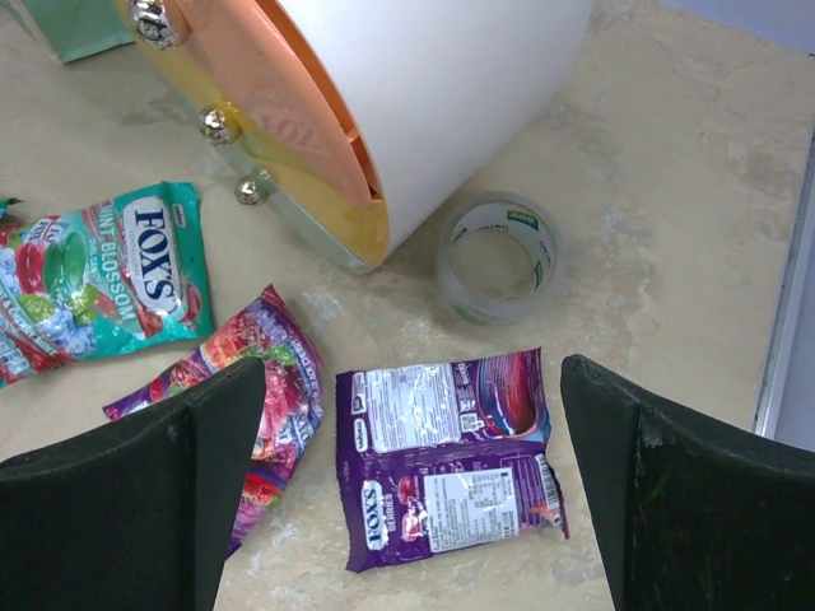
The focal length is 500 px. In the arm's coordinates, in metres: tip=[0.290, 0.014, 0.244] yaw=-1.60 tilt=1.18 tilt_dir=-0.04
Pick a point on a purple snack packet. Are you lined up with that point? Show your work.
Purple snack packet: pixel (446, 471)
Where the gripper would land if lowered vertically: (400, 420)
Offset right in the image ≈ 0.032 m
Offset up in the image ≈ -0.034 m
Image right, in the arm's axes = (cos(yaw), sin(yaw)) = (cos(-1.60), sin(-1.60)) = (-0.029, -1.000)
Image up, in the arm's axes = (-sin(yaw), cos(yaw)) = (1.000, -0.029)
Move = offset right × image right + offset up × image up = 0.032 × (-0.029, -1.000) + (-0.034) × (1.000, -0.029) = (-0.035, -0.031) m
Goal = tip + move = (0.290, 0.014) + (-0.035, -0.031) = (0.255, -0.017) m
Length of the move = √((-0.035)² + (-0.031)²) = 0.047 m
Lined up (within 0.02 m)? 0.047 ≥ 0.02, so no
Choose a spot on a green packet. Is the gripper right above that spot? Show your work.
Green packet: pixel (106, 279)
Where the gripper would land if lowered vertically: (400, 420)
Offset right in the image ≈ -0.208 m
Offset up in the image ≈ 0.094 m
Image right, in the arm's axes = (cos(yaw), sin(yaw)) = (cos(-1.60), sin(-1.60)) = (-0.029, -1.000)
Image up, in the arm's axes = (-sin(yaw), cos(yaw)) = (1.000, -0.029)
Move = offset right × image right + offset up × image up = -0.208 × (-0.029, -1.000) + 0.094 × (1.000, -0.029) = (0.100, 0.205) m
Goal = tip + move = (0.290, 0.014) + (0.100, 0.205) = (0.390, 0.219) m
Length of the move = √(0.100² + 0.205²) = 0.228 m
Lined up (within 0.02 m)? 0.228 ≥ 0.02, so no
